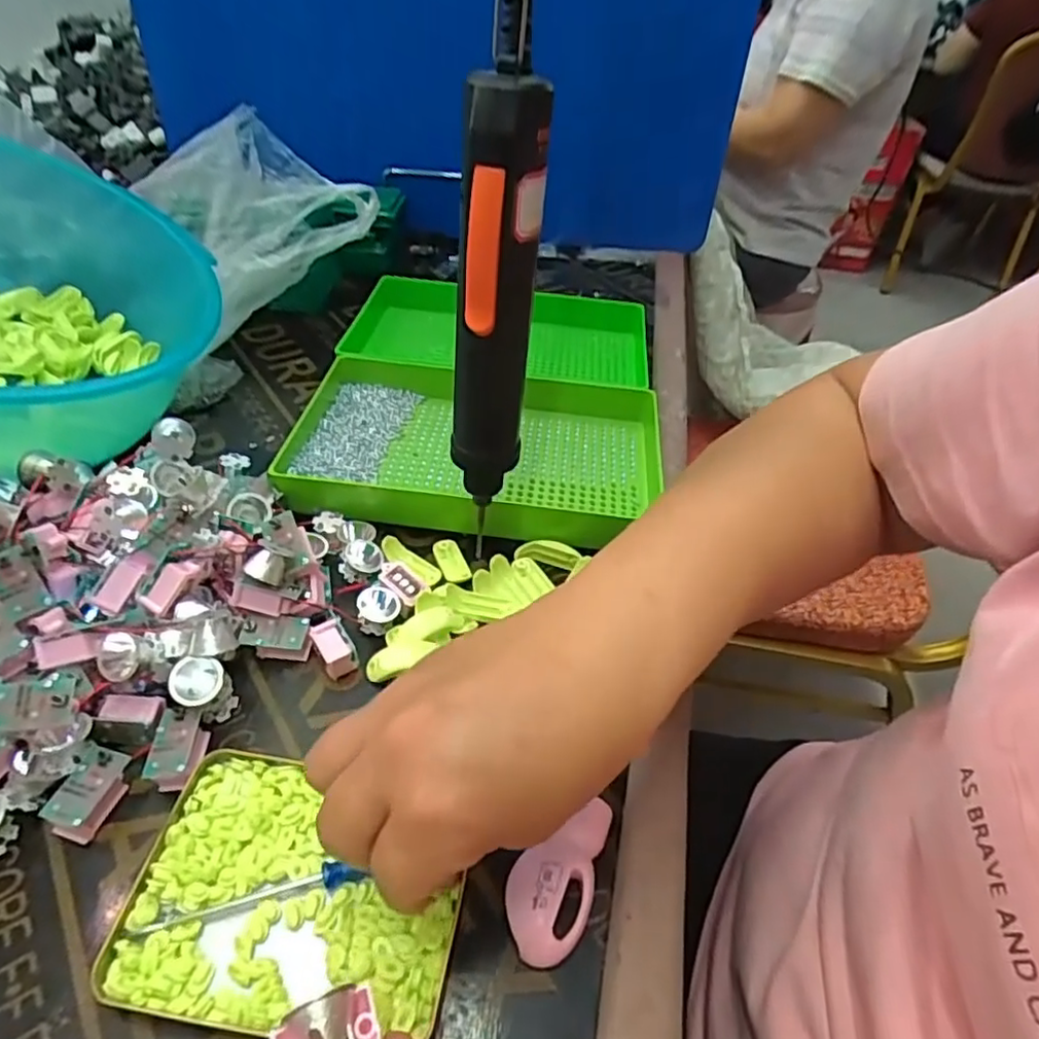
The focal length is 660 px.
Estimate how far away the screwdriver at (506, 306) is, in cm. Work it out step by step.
Edge pixels: (497, 72), (478, 542)
Real span across the line of sight: about 20.5 cm
Span in pixels = sqrt((497 - 478)^2 + (542 - 72)^2) = 470 px
Depth = focal length * real span / span in pixels = 660 * 20.5 / 470 = 28.8 cm
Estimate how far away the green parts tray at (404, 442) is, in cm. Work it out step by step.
Edge pixels: (289, 434), (663, 474)
Real span across the line of sight: about 26.4 cm
Span in pixels = sqrt((663 - 289)^2 + (474 - 434)^2) = 376 px
Depth = focal length * real span / span in pixels = 660 * 26.4 / 376 = 46.3 cm
